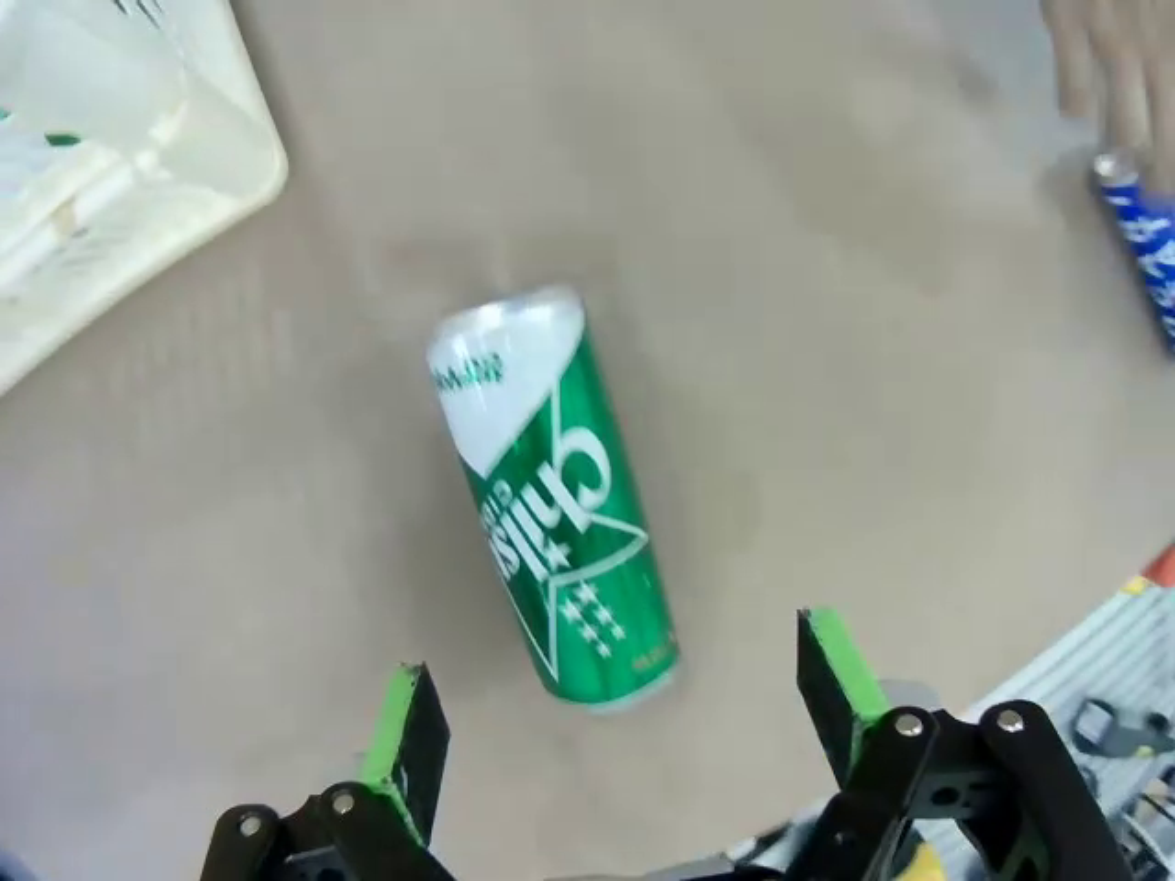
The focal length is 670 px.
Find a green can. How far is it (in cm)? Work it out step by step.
Position in the image: (553, 498)
Opposite edges: (483, 523), (633, 480)
Size in the image = sqrt((633 - 483)^2 + (523 - 480)^2) = 156 px
Real size ≈ 4.9 cm
Distance = focal length * real size / size in the image = 670 * 4.9 / 156 = 21.0 cm
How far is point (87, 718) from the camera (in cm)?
24.0
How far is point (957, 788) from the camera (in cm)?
8.5
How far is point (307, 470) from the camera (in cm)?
23.5
